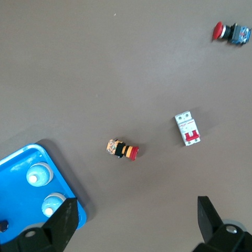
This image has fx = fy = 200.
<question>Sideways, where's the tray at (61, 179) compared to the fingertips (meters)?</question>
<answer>0.220 meters to the left</answer>
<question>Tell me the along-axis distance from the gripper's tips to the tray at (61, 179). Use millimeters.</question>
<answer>356 millimeters</answer>
